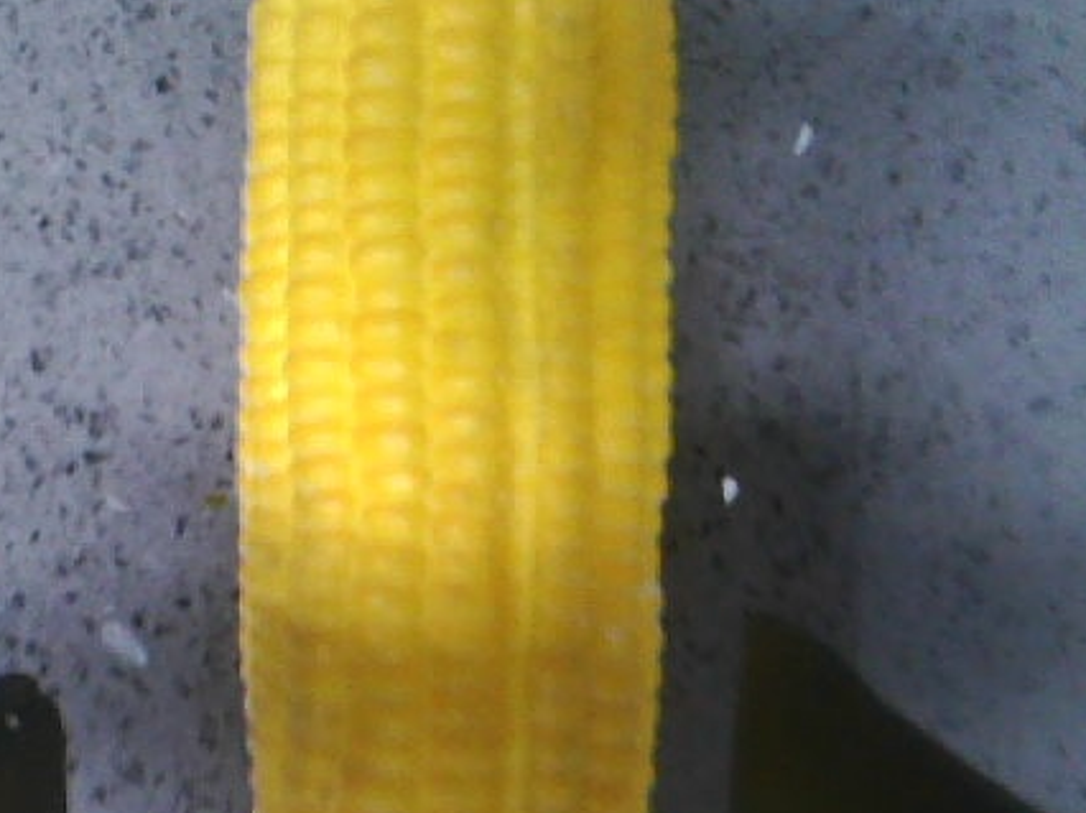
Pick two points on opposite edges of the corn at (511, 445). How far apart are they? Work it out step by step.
Real size ≈ 4.7 cm
Edge pixels: (242, 439), (667, 449)
Apparent size = √((667 − 242)² + (449 − 439)²) = 425 px
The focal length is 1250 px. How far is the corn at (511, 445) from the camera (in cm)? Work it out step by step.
Distance from the camera = focal length × real size ÷ apparent size = 1250 × 4.7 ÷ 425 = 13.8 cm
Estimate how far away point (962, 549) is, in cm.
18.2
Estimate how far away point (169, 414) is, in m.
0.17
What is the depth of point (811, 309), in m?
0.18
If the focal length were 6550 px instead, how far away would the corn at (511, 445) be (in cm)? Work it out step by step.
Distance from the camera = focal length × real size ÷ apparent size = 6550 × 4.7 ÷ 425 = 72.4 cm
